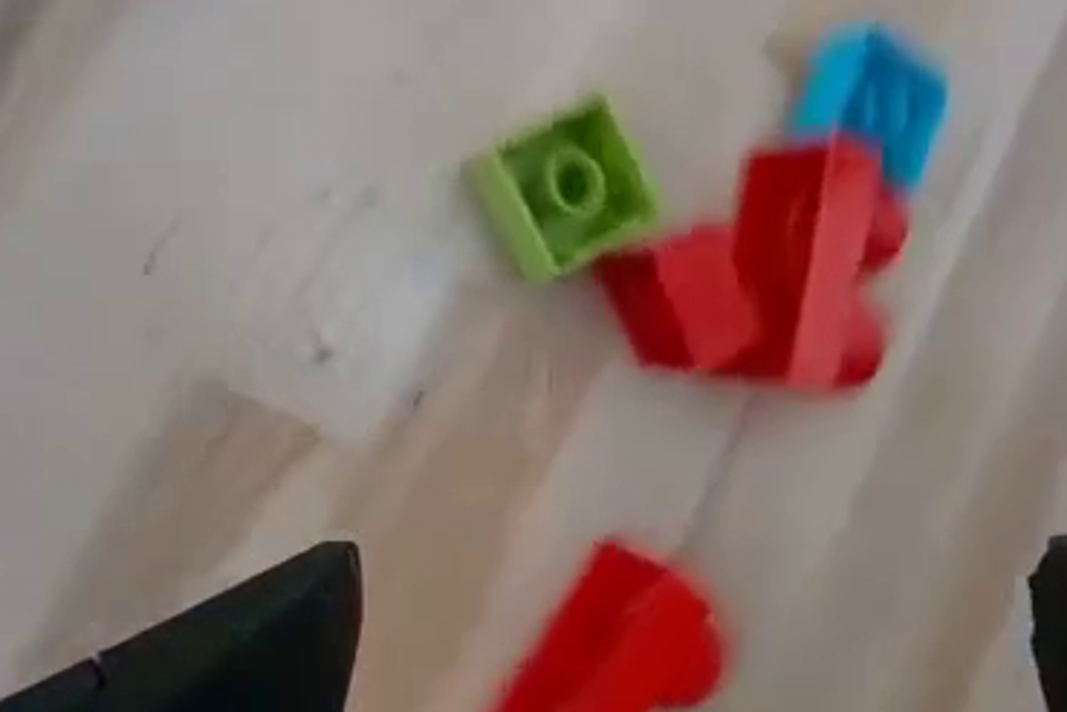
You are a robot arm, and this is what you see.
Q1. What gripper opening do I need for the small green block at [562, 186]?
A1. About 3.7 centimetres.

Q2. Length of the straight line joining the red block at [628, 658] and the blue block at [871, 96]?
A2. Somewhere around 15.4 centimetres.

